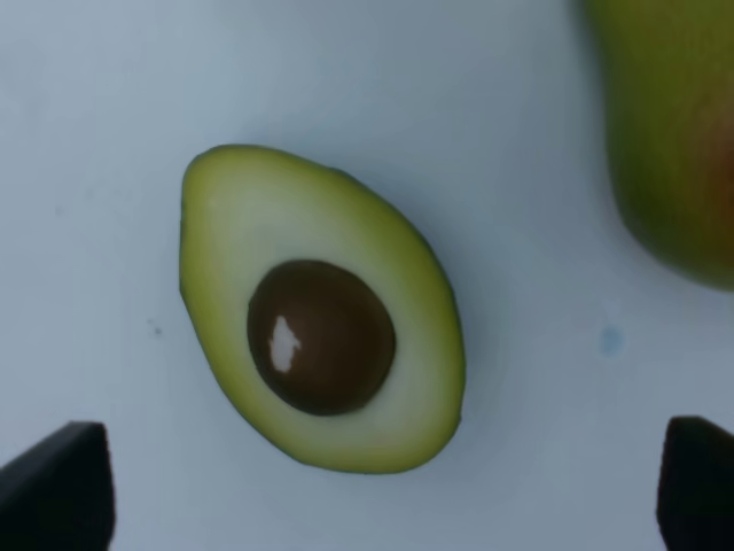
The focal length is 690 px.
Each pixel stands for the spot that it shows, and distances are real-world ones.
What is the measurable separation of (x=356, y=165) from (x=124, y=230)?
0.068 m

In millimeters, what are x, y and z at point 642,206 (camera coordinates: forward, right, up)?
(160, 63, 17)

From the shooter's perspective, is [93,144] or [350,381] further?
[93,144]

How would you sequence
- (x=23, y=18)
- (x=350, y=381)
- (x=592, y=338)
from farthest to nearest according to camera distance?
(x=592, y=338)
(x=23, y=18)
(x=350, y=381)

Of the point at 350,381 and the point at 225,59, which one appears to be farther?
the point at 225,59

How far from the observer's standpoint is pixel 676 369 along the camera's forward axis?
8.43 inches

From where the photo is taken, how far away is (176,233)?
198 millimetres

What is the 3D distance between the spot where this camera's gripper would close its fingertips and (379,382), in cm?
4.8

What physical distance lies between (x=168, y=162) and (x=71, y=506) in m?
0.112

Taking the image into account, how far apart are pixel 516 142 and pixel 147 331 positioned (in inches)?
4.71

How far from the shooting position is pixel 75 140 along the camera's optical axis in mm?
192

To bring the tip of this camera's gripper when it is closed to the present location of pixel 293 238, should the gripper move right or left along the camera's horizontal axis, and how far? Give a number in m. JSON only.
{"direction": "left", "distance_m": 0.023}

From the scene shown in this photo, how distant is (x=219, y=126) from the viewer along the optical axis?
19.3 centimetres

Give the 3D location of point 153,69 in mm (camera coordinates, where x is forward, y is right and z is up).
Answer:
(190, -58, 57)

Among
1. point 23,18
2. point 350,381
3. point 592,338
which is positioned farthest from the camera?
point 592,338

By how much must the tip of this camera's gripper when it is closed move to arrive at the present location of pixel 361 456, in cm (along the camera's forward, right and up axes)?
(5.5, -0.6, -1.4)

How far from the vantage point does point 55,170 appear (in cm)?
19.3

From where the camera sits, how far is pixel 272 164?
0.170 m

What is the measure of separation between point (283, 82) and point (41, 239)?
0.266 feet

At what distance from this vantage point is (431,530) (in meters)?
0.219

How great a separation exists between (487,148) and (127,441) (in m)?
0.137

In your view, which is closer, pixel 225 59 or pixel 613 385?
pixel 225 59

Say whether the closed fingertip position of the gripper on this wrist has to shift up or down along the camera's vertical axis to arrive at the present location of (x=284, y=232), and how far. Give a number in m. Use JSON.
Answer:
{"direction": "up", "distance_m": 0.042}

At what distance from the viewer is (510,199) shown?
201 millimetres

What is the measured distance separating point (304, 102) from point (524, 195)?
6.8cm

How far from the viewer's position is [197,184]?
172mm

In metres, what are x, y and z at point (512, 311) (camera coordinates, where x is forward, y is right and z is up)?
(0.208, 0.044, -0.010)
